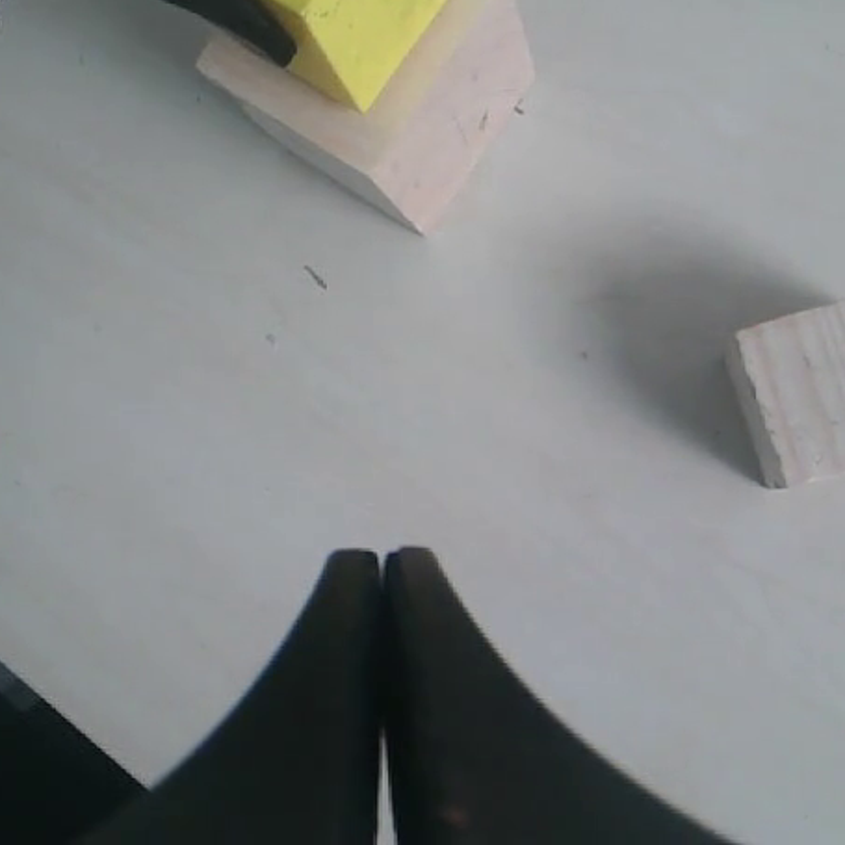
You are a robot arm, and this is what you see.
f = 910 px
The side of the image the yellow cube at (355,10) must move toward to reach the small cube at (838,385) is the right.
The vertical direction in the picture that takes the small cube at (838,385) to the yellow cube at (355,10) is up.
